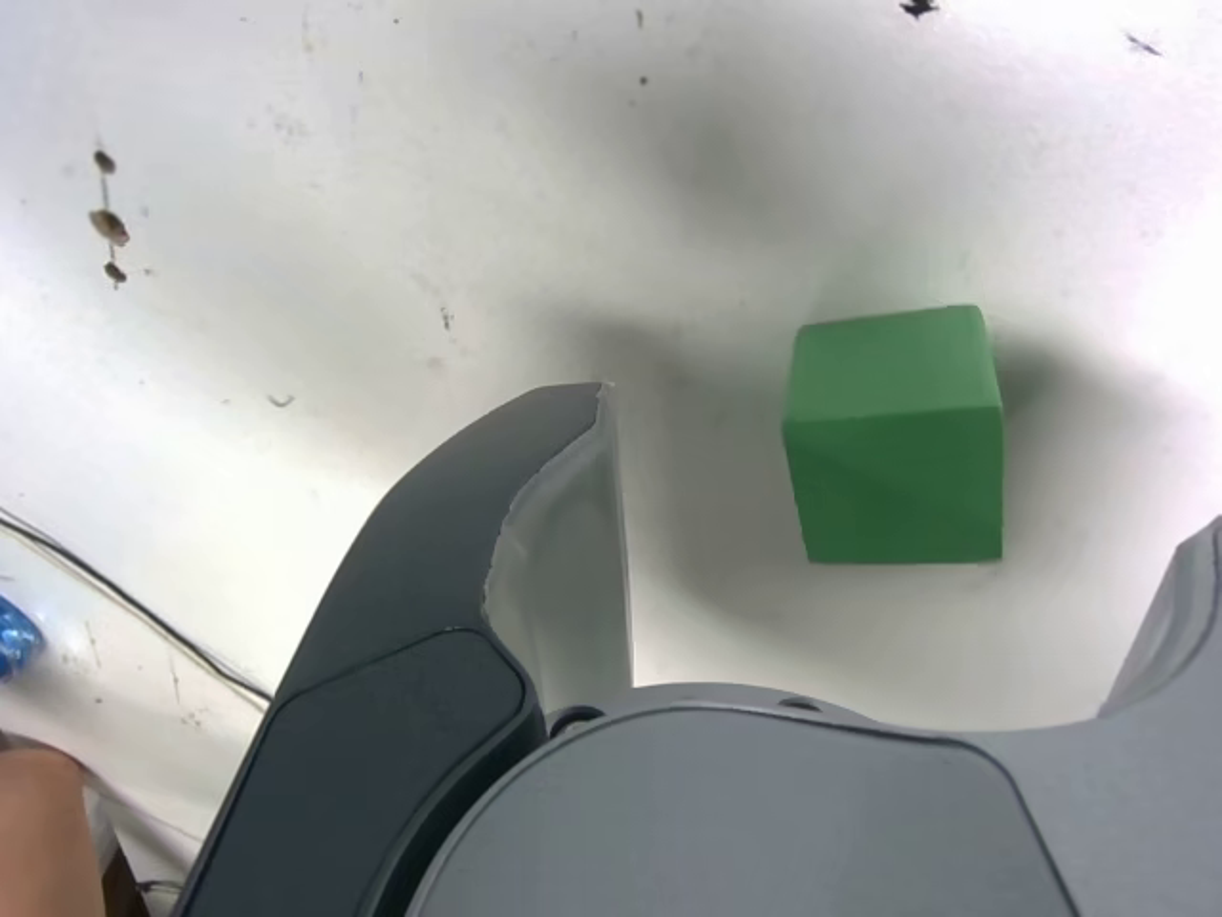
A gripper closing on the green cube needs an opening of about 0.039 meters.
